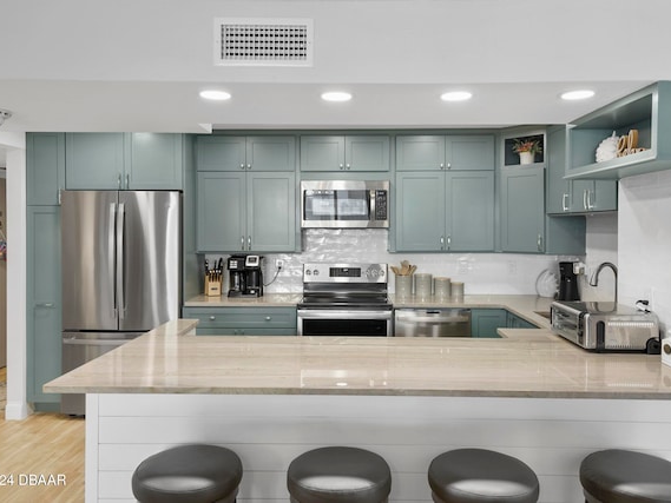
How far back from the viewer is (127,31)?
74.0 inches

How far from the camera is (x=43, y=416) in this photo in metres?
4.17

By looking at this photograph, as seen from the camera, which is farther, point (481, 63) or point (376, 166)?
point (376, 166)

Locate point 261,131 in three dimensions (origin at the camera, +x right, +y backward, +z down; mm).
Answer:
(-626, -4318, -1017)

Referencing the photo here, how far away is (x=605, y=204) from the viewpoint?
323 cm

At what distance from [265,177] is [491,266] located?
2176 millimetres

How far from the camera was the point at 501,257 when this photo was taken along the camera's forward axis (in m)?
4.60

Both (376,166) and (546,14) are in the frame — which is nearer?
(546,14)

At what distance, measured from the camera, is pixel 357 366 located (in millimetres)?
2071

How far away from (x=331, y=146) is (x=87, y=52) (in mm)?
2608

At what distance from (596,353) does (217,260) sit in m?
3.28

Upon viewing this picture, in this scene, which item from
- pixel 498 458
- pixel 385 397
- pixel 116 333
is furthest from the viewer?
pixel 116 333

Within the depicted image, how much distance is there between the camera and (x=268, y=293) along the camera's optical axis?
4.64 metres

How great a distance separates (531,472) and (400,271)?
2916 mm

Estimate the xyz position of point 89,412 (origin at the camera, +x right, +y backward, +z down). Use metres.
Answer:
(-0.99, -2.07, 0.65)

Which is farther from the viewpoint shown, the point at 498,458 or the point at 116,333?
the point at 116,333

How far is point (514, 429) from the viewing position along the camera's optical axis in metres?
1.99

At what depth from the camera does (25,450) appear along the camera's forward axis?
140 inches

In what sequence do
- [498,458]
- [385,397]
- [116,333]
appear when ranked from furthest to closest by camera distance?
[116,333], [385,397], [498,458]

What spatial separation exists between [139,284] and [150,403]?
2.08 m

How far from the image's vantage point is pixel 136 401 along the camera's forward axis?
6.75 ft

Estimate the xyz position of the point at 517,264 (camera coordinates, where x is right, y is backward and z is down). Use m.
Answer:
(1.66, -4.59, 0.12)

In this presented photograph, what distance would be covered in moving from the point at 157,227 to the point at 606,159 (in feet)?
10.2
